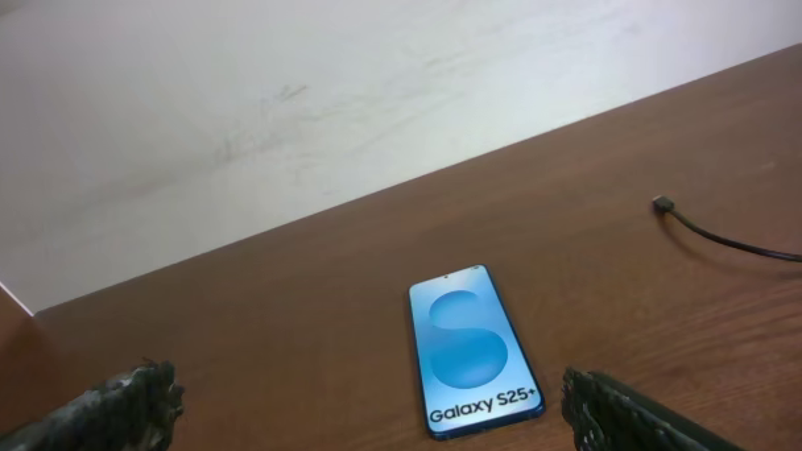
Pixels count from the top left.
Operator: How far forward must the end effector still travel before its fingertips draw even with the phone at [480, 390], in m? A rough figure will do.
Robot: ~0.14 metres
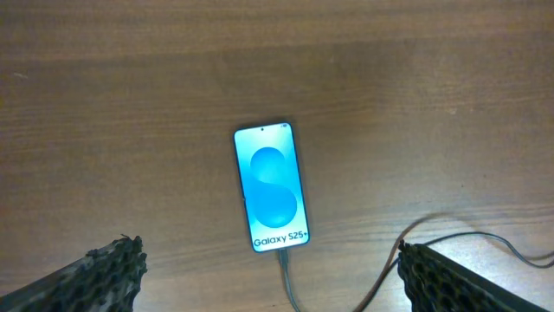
Operator: How far forward must the end effector still travel before its fingertips draw even with the phone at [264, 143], in m? A rough figure will do.
Robot: ~0.25 metres
